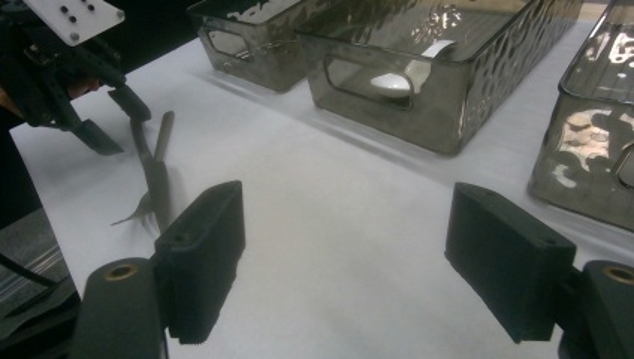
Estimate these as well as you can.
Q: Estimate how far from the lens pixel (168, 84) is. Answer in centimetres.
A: Approximately 43.0 centimetres
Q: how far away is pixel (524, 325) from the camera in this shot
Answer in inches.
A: Approximately 2.8 inches
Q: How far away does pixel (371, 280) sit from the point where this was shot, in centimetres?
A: Approximately 18.9 centimetres
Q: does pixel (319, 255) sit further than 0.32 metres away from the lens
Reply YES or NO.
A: NO
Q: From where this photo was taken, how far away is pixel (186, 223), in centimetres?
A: Approximately 7.4 centimetres
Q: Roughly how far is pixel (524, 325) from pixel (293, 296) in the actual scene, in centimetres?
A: Approximately 13.9 centimetres
